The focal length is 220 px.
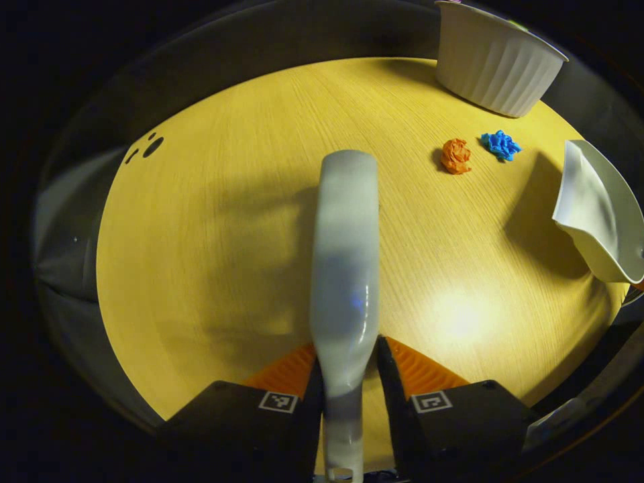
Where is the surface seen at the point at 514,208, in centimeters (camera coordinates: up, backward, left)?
(4.0, -14.8, -19.0)

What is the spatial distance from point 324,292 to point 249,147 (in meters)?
0.186

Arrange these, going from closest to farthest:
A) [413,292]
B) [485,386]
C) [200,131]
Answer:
[485,386]
[413,292]
[200,131]

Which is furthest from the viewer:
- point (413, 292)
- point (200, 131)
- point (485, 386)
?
point (200, 131)

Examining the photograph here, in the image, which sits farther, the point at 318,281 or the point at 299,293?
the point at 299,293

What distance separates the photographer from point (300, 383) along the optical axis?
0.276ft

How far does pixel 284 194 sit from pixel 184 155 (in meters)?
0.171

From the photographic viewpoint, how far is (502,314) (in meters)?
0.125

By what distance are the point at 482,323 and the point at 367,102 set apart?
0.940ft

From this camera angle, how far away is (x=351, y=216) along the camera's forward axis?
4.32 inches

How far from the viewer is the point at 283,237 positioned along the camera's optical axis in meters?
0.165

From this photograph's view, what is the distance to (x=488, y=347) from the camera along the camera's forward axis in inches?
4.69

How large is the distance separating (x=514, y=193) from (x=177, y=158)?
400 mm

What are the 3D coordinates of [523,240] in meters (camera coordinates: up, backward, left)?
(0.003, -0.139, -0.192)

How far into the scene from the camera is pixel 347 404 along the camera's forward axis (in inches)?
3.45

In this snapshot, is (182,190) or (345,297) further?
(182,190)

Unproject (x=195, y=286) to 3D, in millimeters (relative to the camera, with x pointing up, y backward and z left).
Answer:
(-44, -164, 114)

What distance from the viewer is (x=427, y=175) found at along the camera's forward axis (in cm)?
16.6

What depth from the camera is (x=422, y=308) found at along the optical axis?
0.455 ft

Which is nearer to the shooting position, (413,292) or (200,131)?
(413,292)

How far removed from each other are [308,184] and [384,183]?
64mm

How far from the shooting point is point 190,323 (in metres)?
0.155

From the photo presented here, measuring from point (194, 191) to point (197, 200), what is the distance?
0.016 m
